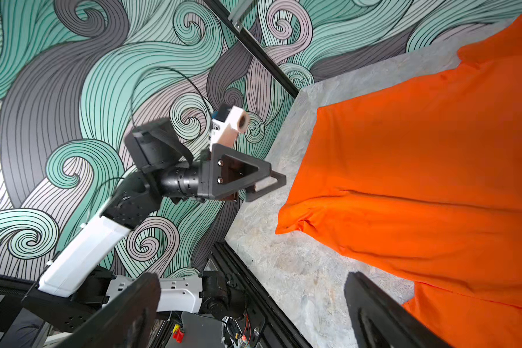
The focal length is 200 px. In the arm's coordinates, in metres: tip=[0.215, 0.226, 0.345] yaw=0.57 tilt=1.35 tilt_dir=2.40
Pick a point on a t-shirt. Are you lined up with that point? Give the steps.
T-shirt: pixel (417, 151)
Spot straight below the gripper: (441, 343)
Error right in the picture ≈ 0.110 m, ignoring height (the point only appears left of the landing spot because of the viewpoint)
Error up in the picture ≈ 0.264 m
Picture right, in the arm's axes = (cos(yaw), sin(yaw)) = (cos(0.57), sin(0.57)) = (0.842, 0.540)
Picture up, in the arm's axes = (-sin(yaw), cos(yaw)) = (-0.540, 0.842)
Move = error right × picture right + error up × picture up = 0.110 × (0.842, 0.540) + 0.264 × (-0.540, 0.842) = (-0.050, 0.282) m
Goal = tip + move = (0.215, 0.226) + (-0.050, 0.282) = (0.165, 0.508) m
Length of the move = √((-0.050)² + 0.282²) = 0.286 m
Lined up (within 0.02 m)? 0.286 ≥ 0.02, so no
